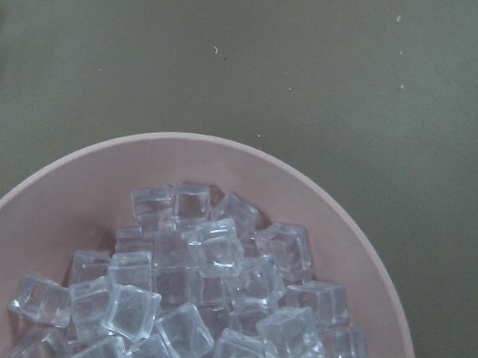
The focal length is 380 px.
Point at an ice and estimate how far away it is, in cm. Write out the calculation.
Pixel: (41, 301)
Edges: (18, 290), (69, 313)
Size in the image = sqrt((69 - 18)^2 + (313 - 290)^2) = 56 px
Real size: about 3.0 cm
Distance = focal length * real size / size in the image = 380 * 3.0 / 56 = 20.4 cm
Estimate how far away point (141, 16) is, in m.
0.329
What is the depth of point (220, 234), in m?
0.200
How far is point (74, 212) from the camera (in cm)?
20.5
